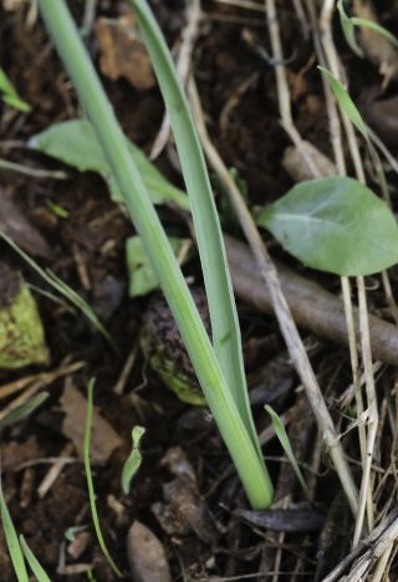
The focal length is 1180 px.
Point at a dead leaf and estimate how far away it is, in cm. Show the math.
Position in the image: (285, 519)
Edge pixels: (235, 514), (323, 521)
Size in the image = sqrt((323 - 235)**2 + (521 - 514)**2) = 88 px
Real size ~ 2.2 cm
Distance from the camera = focal length * real size / size in the image = 1180 * 2.2 / 88 = 29.5 cm
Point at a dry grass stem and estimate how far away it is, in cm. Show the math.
Position in the image: (277, 309)
Edge pixels: (192, 81), (356, 510)
Size in the image = sqrt((356 - 192)**2 + (510 - 81)**2) = 459 px
Real size ~ 12.1 cm
Distance from the camera = focal length * real size / size in the image = 1180 * 12.1 / 459 = 31.1 cm
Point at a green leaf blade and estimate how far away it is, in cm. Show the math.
Position in the image: (93, 159)
Edge pixels: (37, 133), (188, 202)
Size in the image = sqrt((188 - 37)**2 + (202 - 133)**2) = 166 px
Real size ~ 5.0 cm
Distance from the camera = focal length * real size / size in the image = 1180 * 5.0 / 166 = 35.5 cm
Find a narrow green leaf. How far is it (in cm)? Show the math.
Position in the image: (91, 483)
Edge pixels: (88, 383), (118, 577)
Size in the image = sqrt((118 - 88)**2 + (577 - 383)**2) = 196 px
Real size ~ 4.8 cm
Distance from the camera = focal length * real size / size in the image = 1180 * 4.8 / 196 = 28.9 cm
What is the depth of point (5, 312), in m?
0.325
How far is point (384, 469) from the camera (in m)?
0.294
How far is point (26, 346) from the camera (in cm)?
32.9
